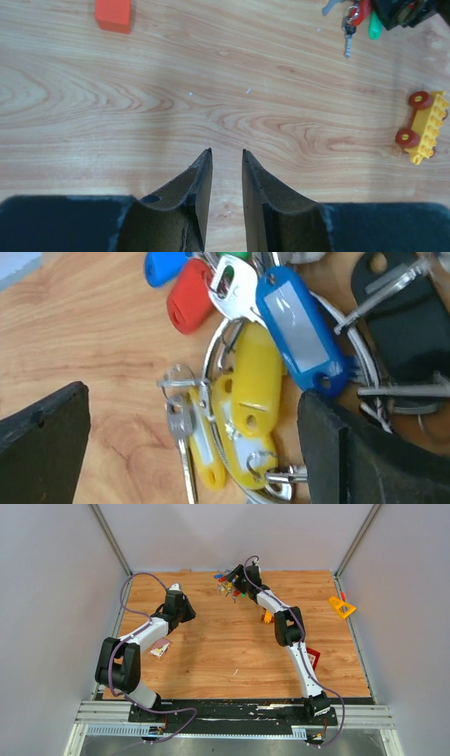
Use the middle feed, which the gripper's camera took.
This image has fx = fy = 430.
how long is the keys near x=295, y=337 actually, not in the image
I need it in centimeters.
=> About 4.7 centimeters, I think.
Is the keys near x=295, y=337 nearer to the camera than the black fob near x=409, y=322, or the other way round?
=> Looks like the black fob.
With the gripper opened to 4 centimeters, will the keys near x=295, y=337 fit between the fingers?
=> Yes
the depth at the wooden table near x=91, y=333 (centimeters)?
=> 29.5 centimeters, roughly.
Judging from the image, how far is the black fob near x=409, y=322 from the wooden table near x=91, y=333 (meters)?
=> 0.222 meters
